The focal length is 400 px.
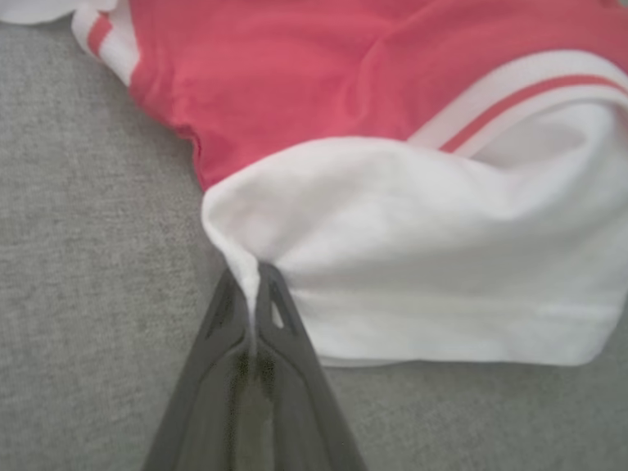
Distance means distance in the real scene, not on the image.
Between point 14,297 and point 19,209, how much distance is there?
0.020 meters

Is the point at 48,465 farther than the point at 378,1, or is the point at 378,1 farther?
the point at 378,1

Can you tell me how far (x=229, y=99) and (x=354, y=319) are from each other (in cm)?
6.7

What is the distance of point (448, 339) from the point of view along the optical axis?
0.119 metres

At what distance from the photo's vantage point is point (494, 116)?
0.106 m

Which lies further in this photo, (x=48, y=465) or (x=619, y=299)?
(x=619, y=299)

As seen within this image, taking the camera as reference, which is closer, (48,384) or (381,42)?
(48,384)

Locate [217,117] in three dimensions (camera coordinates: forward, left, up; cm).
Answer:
(10.3, 2.5, 3.1)

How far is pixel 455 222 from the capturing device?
0.319 ft

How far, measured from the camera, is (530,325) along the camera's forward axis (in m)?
0.125

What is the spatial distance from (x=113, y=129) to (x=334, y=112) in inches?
2.47

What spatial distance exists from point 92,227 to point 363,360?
76mm

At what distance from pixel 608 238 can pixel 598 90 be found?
4.0 cm

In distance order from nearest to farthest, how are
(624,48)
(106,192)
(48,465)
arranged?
(48,465), (106,192), (624,48)

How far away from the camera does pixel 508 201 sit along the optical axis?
99mm

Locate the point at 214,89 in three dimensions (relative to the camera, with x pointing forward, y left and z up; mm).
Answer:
(105, 27, 39)

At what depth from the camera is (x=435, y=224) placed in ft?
0.319

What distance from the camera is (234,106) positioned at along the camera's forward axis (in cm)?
10.7

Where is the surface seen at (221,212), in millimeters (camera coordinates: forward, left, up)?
(94, 22, 6)

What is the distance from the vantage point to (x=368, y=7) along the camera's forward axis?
133mm

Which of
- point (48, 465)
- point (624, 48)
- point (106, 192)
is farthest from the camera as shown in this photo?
point (624, 48)

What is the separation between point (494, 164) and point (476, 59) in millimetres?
29

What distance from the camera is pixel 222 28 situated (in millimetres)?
119
